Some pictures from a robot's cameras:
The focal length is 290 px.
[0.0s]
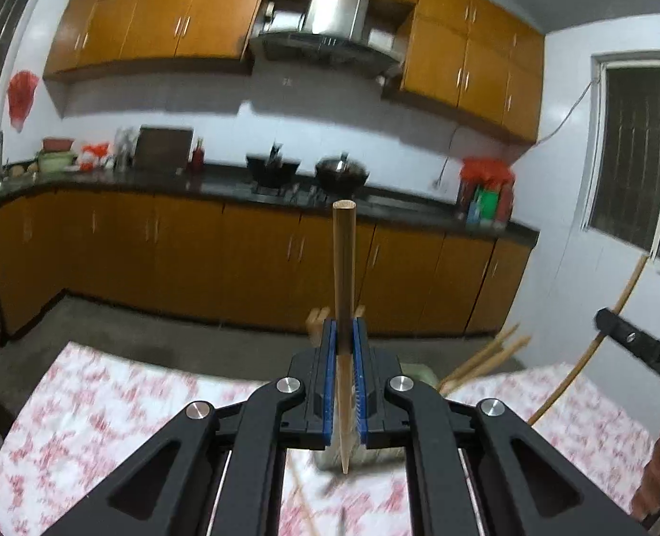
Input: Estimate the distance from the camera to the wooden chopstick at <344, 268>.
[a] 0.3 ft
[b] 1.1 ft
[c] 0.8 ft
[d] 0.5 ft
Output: a
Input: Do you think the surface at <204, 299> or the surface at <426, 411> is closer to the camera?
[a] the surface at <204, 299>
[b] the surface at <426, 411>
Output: b
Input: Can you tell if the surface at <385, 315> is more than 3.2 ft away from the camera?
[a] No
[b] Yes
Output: b
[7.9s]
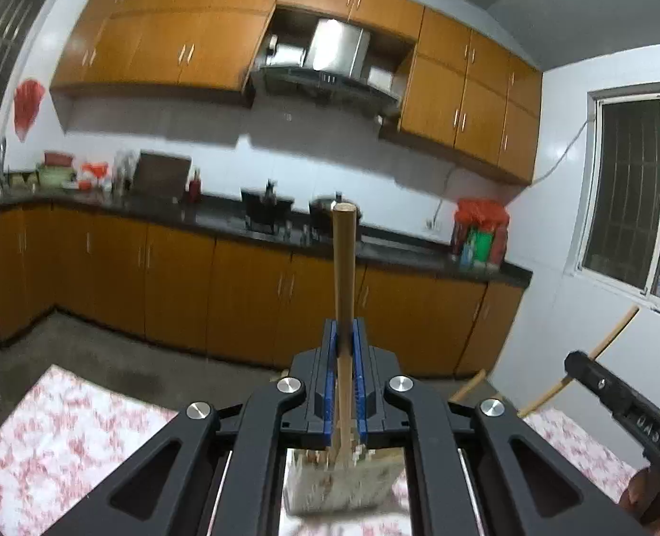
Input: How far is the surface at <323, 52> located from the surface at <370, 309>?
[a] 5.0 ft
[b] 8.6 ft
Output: a
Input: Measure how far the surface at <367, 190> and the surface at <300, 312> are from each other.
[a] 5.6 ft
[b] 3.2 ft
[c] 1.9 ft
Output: b
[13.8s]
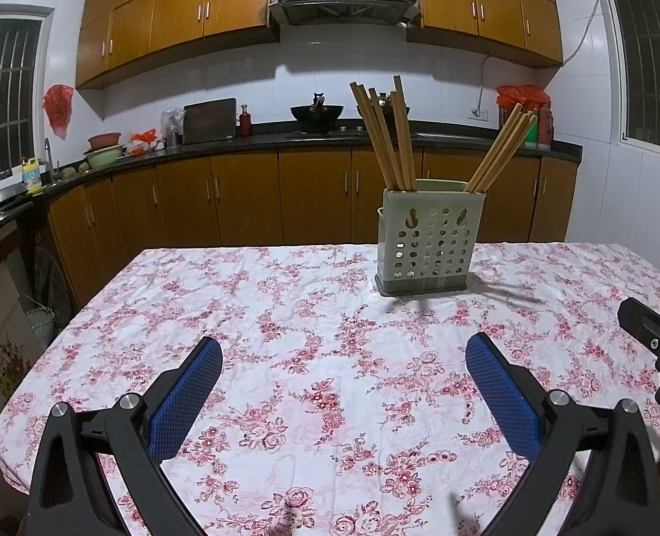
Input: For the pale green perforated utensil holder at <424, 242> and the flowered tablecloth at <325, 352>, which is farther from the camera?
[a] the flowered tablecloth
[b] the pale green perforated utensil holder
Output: b
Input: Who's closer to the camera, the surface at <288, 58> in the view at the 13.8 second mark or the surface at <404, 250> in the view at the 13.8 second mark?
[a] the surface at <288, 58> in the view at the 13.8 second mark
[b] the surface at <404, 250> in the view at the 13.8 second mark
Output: b
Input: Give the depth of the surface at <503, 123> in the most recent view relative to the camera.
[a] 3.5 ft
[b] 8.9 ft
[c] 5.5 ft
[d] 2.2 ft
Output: c
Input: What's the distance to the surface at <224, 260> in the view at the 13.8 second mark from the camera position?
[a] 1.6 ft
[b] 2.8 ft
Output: a
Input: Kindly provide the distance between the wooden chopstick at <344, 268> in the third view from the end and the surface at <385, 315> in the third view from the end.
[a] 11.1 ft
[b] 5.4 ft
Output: b
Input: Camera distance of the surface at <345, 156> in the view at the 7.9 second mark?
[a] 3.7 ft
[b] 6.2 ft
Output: b
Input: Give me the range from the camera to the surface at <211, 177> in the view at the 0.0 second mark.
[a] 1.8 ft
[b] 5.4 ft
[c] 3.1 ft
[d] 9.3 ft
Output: b
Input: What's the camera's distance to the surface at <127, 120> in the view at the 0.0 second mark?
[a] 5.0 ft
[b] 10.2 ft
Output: a
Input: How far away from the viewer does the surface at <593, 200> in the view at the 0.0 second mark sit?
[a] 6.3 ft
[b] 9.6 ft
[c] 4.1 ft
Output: c
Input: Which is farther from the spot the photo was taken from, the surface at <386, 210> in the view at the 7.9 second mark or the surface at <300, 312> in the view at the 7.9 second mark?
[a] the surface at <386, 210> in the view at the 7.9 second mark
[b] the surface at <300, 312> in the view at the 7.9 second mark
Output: a
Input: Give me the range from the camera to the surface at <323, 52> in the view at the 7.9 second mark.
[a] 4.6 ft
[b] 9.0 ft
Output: a
